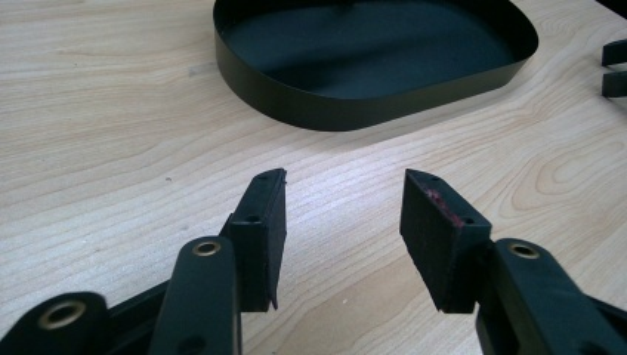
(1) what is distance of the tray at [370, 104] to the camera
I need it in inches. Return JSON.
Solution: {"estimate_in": 7.8}
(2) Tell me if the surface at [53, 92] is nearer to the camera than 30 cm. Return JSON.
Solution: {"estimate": true}
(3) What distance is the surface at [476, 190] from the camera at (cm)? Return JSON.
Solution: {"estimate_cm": 21.1}
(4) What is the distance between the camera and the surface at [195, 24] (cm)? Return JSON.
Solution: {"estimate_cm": 25.0}
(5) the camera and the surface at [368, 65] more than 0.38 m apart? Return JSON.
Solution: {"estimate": false}
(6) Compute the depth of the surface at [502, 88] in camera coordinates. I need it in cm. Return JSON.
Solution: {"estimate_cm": 28.6}
